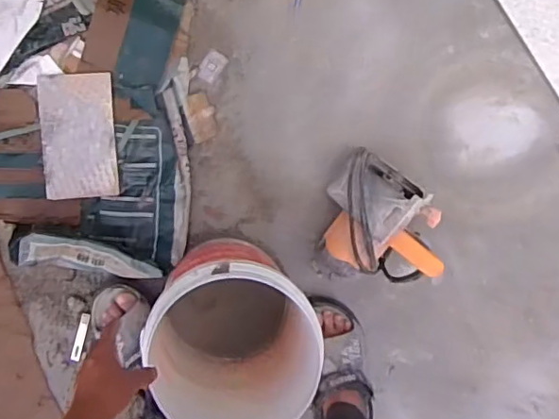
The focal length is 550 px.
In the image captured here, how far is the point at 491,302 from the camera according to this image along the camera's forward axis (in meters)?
1.175

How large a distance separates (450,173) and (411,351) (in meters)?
0.355

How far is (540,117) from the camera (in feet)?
3.679

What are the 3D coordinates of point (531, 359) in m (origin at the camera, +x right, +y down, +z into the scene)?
(0.478, 0.278, 1.210)

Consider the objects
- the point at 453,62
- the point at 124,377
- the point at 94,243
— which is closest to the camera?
the point at 124,377

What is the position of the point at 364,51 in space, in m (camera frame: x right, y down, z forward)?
(0.155, -0.302, 1.034)

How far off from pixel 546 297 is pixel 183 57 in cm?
84.6

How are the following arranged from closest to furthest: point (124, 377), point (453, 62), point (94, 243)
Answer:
point (124, 377)
point (94, 243)
point (453, 62)

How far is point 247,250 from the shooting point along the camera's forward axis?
3.227ft

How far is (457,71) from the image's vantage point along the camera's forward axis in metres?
1.073

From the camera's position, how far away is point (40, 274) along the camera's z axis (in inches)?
40.35

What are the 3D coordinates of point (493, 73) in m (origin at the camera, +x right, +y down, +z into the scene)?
(0.399, -0.267, 1.087)

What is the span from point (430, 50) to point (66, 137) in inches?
27.45

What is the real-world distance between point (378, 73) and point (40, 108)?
0.631 m

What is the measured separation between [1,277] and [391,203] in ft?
2.400

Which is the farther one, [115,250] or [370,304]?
[370,304]

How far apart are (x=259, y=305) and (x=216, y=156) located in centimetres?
29.1

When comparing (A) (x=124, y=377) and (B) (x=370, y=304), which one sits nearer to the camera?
(A) (x=124, y=377)

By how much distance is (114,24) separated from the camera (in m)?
0.924

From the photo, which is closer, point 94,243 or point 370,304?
point 94,243

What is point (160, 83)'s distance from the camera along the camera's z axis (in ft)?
3.142

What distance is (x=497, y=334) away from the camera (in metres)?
1.188

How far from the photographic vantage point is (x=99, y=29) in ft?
3.019
